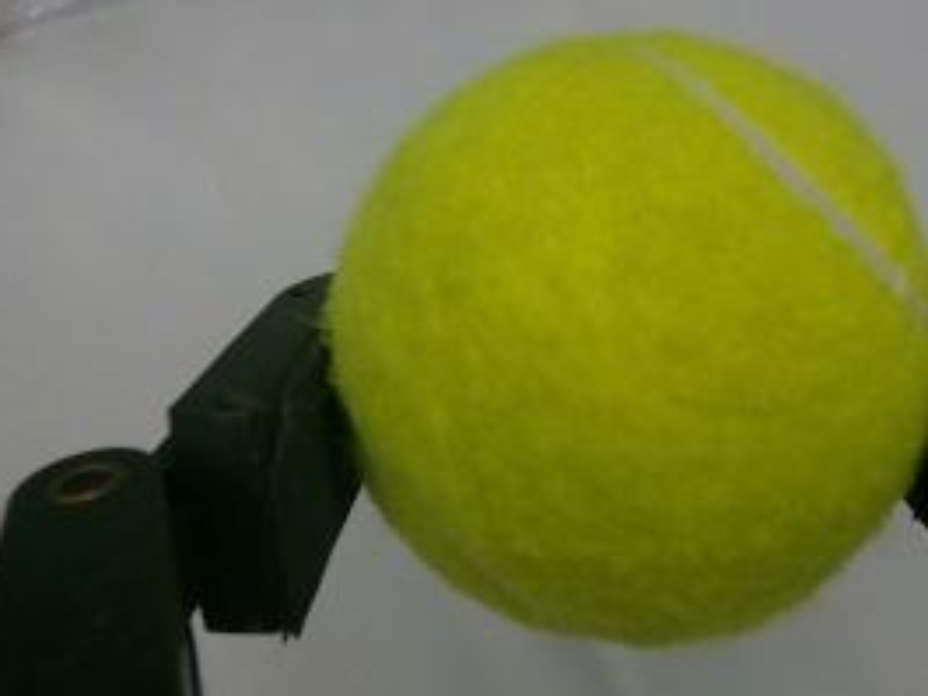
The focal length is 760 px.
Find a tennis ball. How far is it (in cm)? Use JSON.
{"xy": [632, 302], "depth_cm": 6.2}
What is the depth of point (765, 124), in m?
0.069
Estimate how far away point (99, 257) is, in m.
0.191
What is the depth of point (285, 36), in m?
0.215
